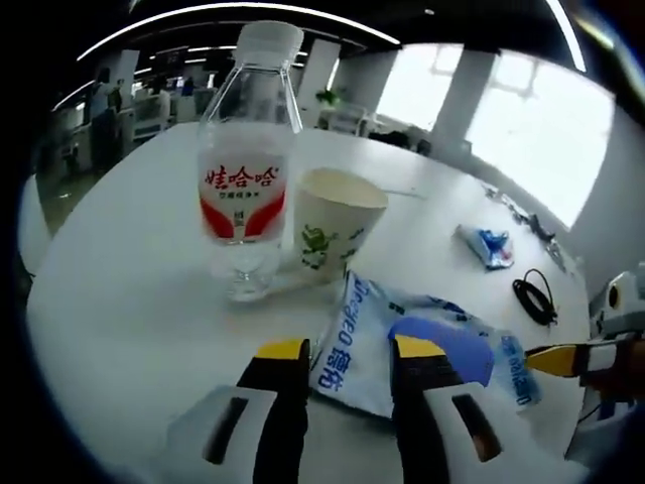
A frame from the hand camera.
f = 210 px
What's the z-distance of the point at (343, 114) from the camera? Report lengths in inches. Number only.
106.6
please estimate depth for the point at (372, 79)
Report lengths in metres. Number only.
3.682
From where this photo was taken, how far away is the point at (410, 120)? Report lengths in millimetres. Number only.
3072
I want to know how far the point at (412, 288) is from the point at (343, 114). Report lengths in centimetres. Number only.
319.9
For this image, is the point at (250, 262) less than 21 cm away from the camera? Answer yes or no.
Yes.
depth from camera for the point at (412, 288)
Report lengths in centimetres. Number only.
21.3
